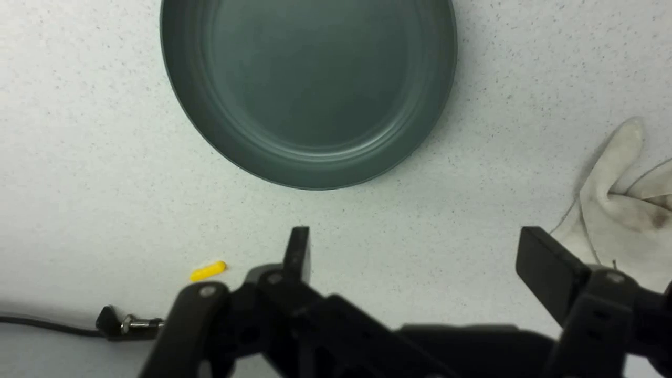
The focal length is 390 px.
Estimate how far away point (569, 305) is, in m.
0.126
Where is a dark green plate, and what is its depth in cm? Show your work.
Pixel: (311, 79)
Opposite edges: (176, 94), (448, 94)
Size in pixels = 448 - 176 = 272 px
True size ≈ 25.0 cm
Distance from the camera = focal length × true size / size in pixels = 390 × 25.0 / 272 = 35.8 cm
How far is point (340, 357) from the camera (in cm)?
8.3
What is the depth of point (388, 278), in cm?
49.6
